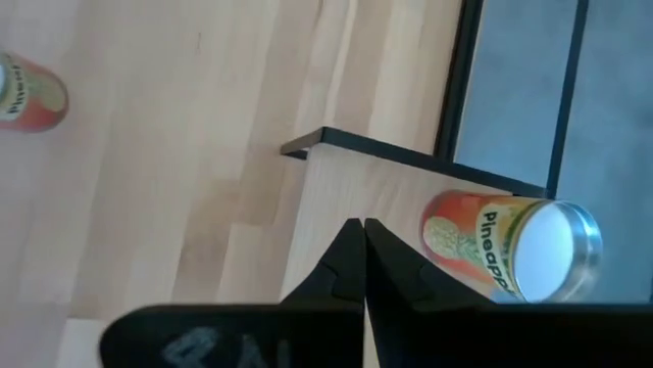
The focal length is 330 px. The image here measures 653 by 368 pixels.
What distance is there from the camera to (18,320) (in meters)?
0.324

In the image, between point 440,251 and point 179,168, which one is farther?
point 179,168

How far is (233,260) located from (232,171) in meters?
0.102

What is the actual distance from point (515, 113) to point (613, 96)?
0.650m

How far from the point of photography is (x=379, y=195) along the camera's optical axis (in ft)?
0.885

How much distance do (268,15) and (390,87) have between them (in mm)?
172

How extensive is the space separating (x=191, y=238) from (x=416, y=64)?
1.163 feet

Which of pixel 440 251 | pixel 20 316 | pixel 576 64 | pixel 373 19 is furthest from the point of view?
pixel 576 64

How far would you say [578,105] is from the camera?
163.1 centimetres

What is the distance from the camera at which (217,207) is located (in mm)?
374

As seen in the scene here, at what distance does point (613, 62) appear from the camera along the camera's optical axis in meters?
1.690

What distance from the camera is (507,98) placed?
4.942ft

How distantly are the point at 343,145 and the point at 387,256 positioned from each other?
0.153 m

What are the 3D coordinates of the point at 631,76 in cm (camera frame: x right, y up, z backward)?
(160.7, 55.9, -172.7)

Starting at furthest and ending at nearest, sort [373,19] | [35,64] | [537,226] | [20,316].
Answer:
1. [373,19]
2. [20,316]
3. [35,64]
4. [537,226]

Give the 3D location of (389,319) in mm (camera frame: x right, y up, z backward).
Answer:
(14, -30, -73)

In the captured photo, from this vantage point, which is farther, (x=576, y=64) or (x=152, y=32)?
(x=576, y=64)

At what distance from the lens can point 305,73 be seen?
1.303 feet

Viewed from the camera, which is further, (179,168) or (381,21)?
(381,21)

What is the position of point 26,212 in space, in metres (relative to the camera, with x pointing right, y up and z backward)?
(-0.293, -0.029, -0.322)

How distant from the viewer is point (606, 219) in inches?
67.57

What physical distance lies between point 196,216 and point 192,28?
0.205 metres

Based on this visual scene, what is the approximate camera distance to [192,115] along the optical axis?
1.190 feet
